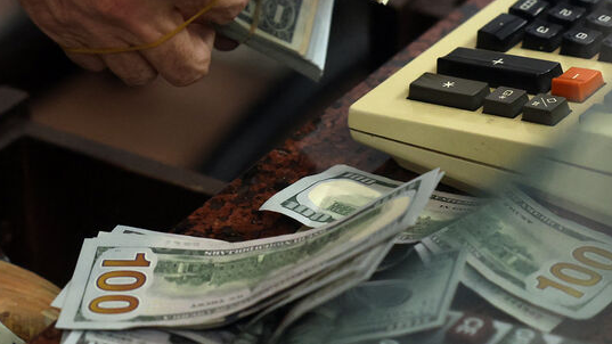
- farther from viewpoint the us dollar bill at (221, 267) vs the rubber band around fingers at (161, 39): the rubber band around fingers
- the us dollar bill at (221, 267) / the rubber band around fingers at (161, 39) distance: 5 inches
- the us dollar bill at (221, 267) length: 5 inches
